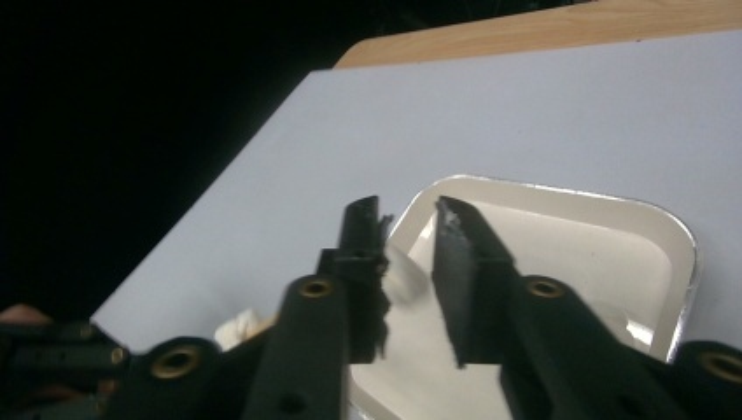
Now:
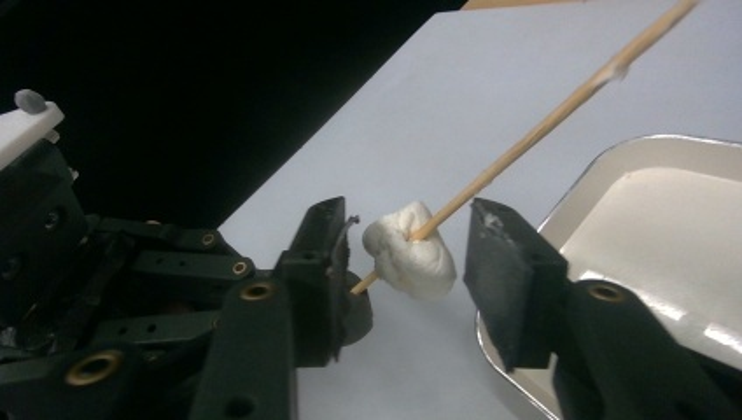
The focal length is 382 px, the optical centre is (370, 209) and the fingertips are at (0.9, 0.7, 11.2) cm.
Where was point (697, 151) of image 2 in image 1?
[478, 187]
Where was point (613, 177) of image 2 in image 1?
[428, 214]
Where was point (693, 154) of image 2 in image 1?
[477, 190]
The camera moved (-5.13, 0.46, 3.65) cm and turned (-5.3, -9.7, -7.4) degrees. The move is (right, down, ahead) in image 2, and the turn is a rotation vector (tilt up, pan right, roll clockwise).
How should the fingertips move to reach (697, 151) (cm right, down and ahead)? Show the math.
Same point in image 1: (478, 187)
Lens distortion: small
Corrected for the turn = (478, 187) rotated by (5.3, 9.7, 7.4) degrees = (558, 168)
Disparity in x = 558 - 697 = -139 px
Pixels from centre = 558 - 370 = 188 px
Depth = (focal length * move right - pixels from centre * move ahead) / disparity = (382 * (-5.13) - 188 * 3.65) / (-139) = (-1959.66 - 686.2) / (-139) = -2645.86 / (-139) = 19.0 cm
Right of the camera ≈ 16.5 cm
Down from the camera ≈ -3.0 cm
From the fingertips = (right, down, depth) - fingertips = (16.5, -3.0, 19.0) - (0.9, 0.7, 11.2) = (15.6, -3.7, 7.8) cm
Between the fingers? no
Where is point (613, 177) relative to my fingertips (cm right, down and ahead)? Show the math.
Same point in image 1: (428, 214)
Lens distortion: small
Corrected for the turn = (428, 214) rotated by (5.3, 9.7, 7.4) degrees = (498, 190)
Disparity in x = 498 - 613 = -115 px
Pixels from centre = 498 - 370 = 128 px
Depth = (focal length * move right - pixels from centre * move ahead) / disparity = (382 * (-5.13) - 128 * 3.65) / (-115) = (-1959.66 - 467.2) / (-115) = -2426.86 / (-115) = 21.1 cm
Right of the camera ≈ 13.6 cm
Down from the camera ≈ -1.8 cm
From the fingertips = (right, down, depth) - fingertips = (13.6, -1.8, 21.1) - (0.9, 0.7, 11.2) = (12.7, -2.5, 9.9) cm
Between the fingers? no
